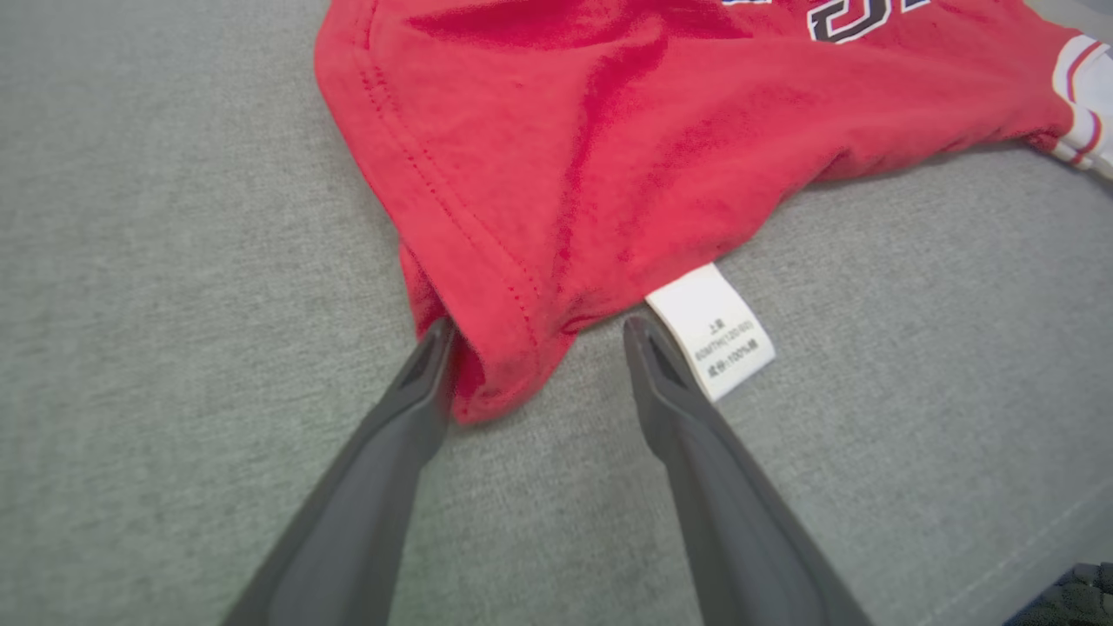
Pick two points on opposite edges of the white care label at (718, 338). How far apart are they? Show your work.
Real span: about 3.2 cm
Endpoints: (679, 279), (746, 379)
Apparent span = sqrt((746 - 679)^2 + (379 - 279)^2) = 120 px
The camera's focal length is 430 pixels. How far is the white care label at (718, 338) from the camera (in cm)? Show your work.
Depth = focal length * real span / apparent span = 430 * 3.2 / 120 = 11.5 cm
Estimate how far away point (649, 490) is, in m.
0.097
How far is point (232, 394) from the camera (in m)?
0.096
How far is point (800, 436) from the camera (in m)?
0.107
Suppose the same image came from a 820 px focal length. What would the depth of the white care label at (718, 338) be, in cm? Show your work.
Depth = focal length * real span / apparent span = 820 * 3.2 / 120 = 21.9 cm
